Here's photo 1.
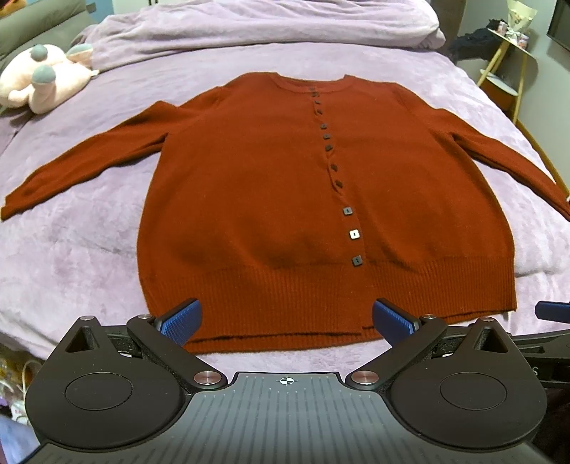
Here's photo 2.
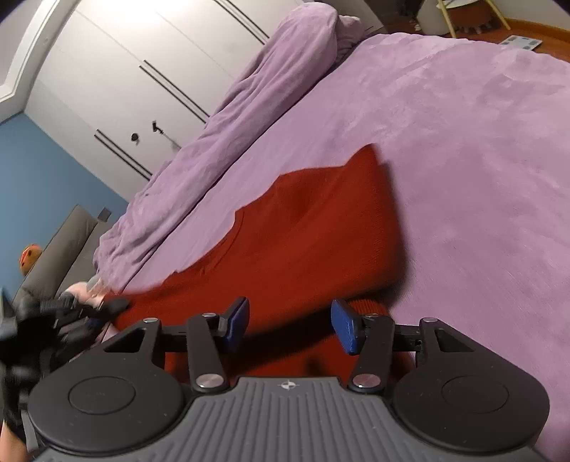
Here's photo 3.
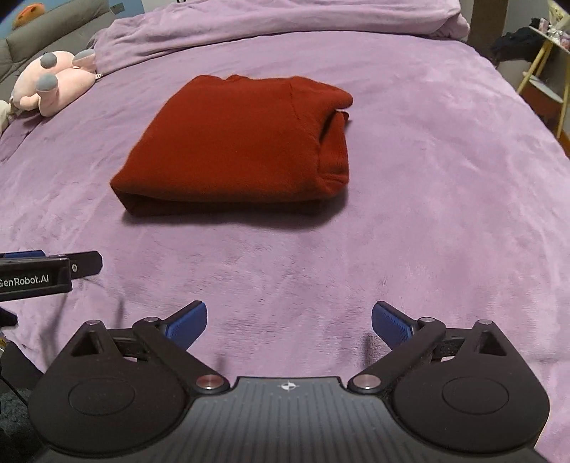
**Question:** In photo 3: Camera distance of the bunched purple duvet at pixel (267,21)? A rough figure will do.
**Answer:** Somewhere near 23 in.

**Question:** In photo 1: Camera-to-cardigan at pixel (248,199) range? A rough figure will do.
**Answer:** Roughly 12 in from the viewpoint.

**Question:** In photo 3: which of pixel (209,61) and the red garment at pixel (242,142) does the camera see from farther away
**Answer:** Looks like pixel (209,61).

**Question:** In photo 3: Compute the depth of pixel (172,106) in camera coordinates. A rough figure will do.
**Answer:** Its depth is about 11 in.

